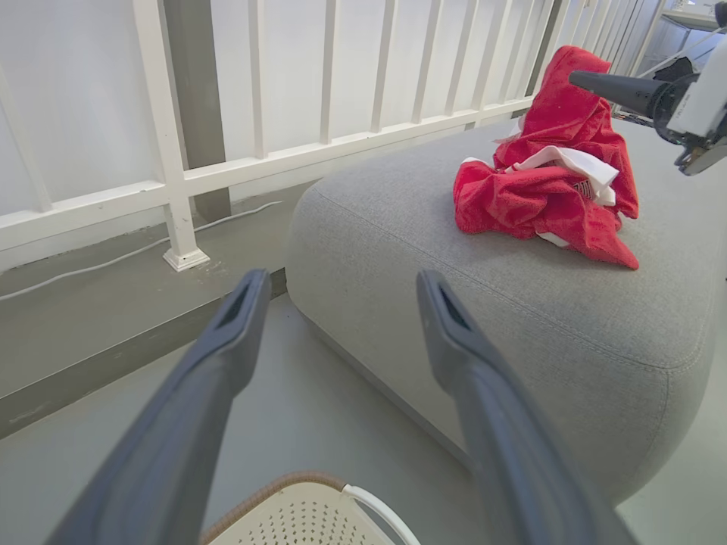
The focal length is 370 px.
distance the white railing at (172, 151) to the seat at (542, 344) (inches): 24.6
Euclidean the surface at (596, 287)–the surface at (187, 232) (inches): 26.6
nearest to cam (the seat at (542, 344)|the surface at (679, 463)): seat at (542, 344)
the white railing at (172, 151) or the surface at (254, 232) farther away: surface at (254, 232)
